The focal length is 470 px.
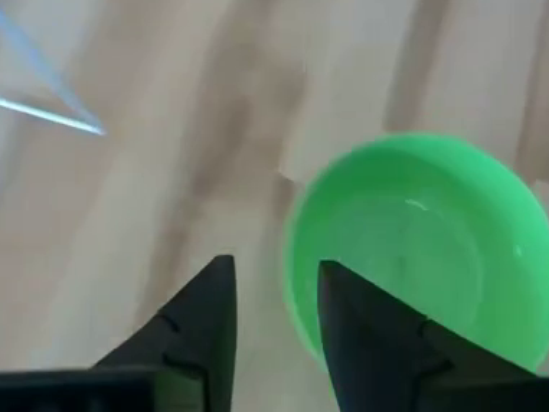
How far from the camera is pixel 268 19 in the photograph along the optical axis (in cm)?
26.9

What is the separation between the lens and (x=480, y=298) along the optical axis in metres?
0.241

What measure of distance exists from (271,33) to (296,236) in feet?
0.392

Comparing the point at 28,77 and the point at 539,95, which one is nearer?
the point at 28,77

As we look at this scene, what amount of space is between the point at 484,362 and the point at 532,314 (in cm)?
17.3

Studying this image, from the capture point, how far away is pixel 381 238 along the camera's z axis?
0.809 feet

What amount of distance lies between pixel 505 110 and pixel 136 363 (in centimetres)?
26.5

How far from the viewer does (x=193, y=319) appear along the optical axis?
0.243ft

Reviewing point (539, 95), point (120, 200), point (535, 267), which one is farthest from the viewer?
point (539, 95)

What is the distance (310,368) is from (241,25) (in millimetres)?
191

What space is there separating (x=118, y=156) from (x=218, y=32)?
9.1 cm

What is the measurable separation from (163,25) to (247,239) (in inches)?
5.25

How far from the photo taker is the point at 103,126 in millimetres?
249

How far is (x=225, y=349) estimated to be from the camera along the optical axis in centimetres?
7.9

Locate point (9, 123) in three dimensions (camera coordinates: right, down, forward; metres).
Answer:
(-0.146, -0.046, 0.245)

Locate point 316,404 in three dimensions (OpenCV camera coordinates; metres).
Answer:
(0.020, 0.096, 0.230)

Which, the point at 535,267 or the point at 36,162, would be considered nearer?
the point at 535,267

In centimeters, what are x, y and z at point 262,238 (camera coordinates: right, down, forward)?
(-0.6, 1.7, 24.4)

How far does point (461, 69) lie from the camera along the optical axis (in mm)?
271

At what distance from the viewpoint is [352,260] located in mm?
243

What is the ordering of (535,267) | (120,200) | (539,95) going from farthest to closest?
(539,95) > (120,200) > (535,267)

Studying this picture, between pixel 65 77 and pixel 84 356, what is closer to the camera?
pixel 84 356

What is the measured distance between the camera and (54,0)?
26.1 cm
